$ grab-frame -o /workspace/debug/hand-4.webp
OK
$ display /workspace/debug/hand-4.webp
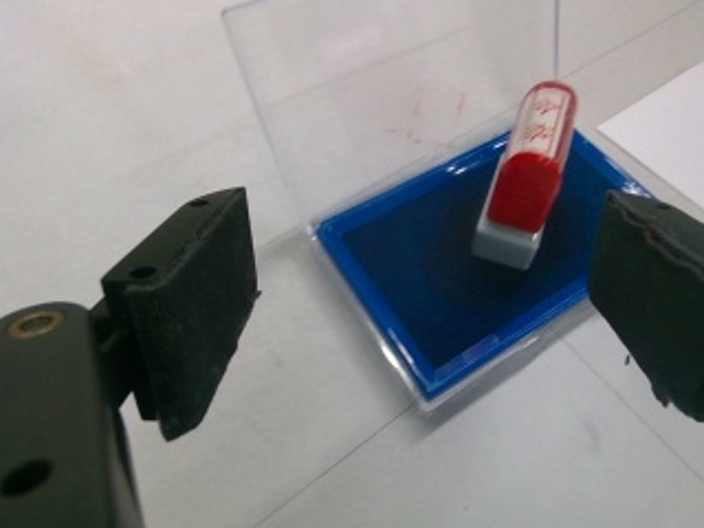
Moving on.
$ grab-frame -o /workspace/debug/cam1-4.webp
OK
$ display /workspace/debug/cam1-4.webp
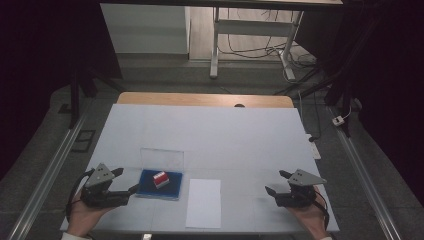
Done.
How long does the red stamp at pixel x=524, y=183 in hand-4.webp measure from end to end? About 6.7 centimeters
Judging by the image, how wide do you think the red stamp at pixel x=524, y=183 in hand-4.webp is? About 2.0 centimeters
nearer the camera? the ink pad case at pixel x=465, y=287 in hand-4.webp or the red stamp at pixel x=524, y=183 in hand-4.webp The red stamp
